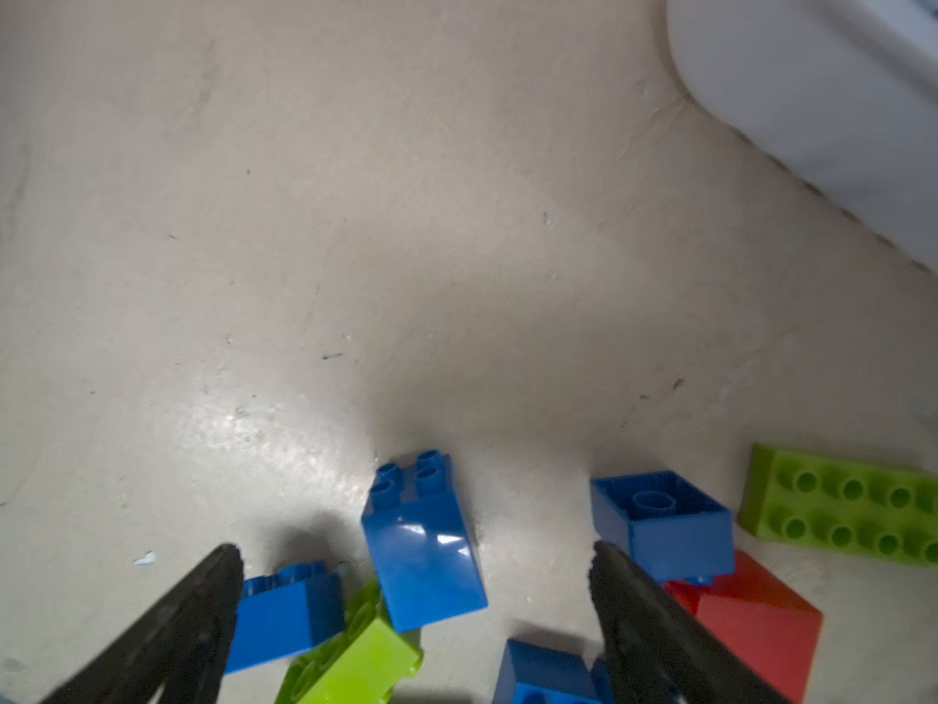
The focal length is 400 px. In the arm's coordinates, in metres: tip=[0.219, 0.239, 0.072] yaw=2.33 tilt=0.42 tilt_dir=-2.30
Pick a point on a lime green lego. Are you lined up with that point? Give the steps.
Lime green lego: at (870, 509)
Going straight down, the gripper lands at: (422, 512)
Error right in the picture ≈ 0.163 m
Error up in the picture ≈ -0.004 m
Picture right, in the arm's axes = (cos(yaw), sin(yaw)) = (cos(2.33), sin(2.33)) = (-0.688, 0.725)
Picture up, in the arm's axes = (-sin(yaw), cos(yaw)) = (-0.725, -0.688)
Move = error right × picture right + error up × picture up = 0.163 × (-0.688, 0.725) + (-0.004) × (-0.725, -0.688) = (-0.109, 0.121) m
Goal = tip + move = (0.219, 0.239) + (-0.109, 0.121) = (0.110, 0.360) m
Length of the move = √((-0.109)² + 0.121²) = 0.163 m
Lined up (within 0.02 m)? 0.163 ≥ 0.02, so no
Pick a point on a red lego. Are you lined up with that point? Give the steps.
Red lego: at (761, 619)
Going straight down, the gripper lands at: (422, 512)
Error right in the picture ≈ 0.109 m
Error up in the picture ≈ -0.030 m
Picture right, in the arm's axes = (cos(yaw), sin(yaw)) = (cos(2.33), sin(2.33)) = (-0.688, 0.725)
Picture up, in the arm's axes = (-sin(yaw), cos(yaw)) = (-0.725, -0.688)
Move = error right × picture right + error up × picture up = 0.109 × (-0.688, 0.725) + (-0.030) × (-0.725, -0.688) = (-0.053, 0.100) m
Goal = tip + move = (0.219, 0.239) + (-0.053, 0.100) = (0.166, 0.339) m
Length of the move = √((-0.053)² + 0.100²) = 0.113 m
Lined up (within 0.02 m)? 0.113 ≥ 0.02, so no
